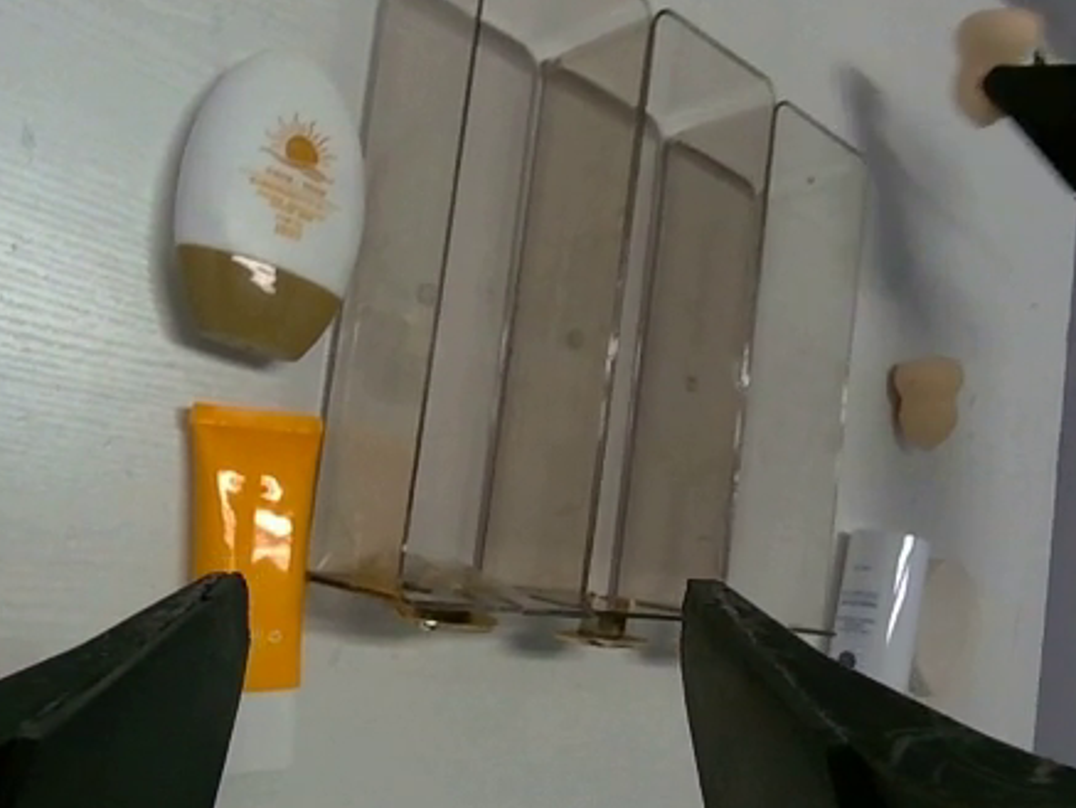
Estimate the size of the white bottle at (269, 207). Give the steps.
Actual size ~ 9.7 cm
Endpoints: (269, 52), (269, 355)
Apparent size = 355 - 52 = 303 px
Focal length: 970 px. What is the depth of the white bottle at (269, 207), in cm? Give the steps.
Distance = focal length * actual size / apparent size = 970 * 9.7 / 303 = 31.1 cm
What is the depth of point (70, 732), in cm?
8.9
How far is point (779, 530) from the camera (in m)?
0.516
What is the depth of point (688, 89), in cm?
40.8
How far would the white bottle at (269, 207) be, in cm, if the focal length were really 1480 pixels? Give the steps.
Distance = focal length * actual size / apparent size = 1480 * 9.7 / 303 = 47.4 cm
